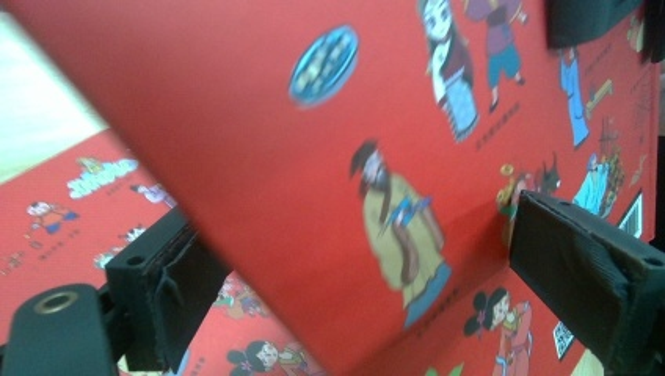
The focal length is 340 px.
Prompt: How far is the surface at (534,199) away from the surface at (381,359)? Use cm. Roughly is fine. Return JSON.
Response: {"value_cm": 6}

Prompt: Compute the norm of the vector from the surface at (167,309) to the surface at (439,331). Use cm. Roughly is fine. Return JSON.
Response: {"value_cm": 7}

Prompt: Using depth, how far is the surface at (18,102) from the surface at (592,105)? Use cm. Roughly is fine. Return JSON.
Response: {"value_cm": 35}

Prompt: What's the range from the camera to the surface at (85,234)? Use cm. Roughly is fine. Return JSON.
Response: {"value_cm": 17}

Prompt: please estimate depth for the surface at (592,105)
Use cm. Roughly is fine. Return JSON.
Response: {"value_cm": 13}

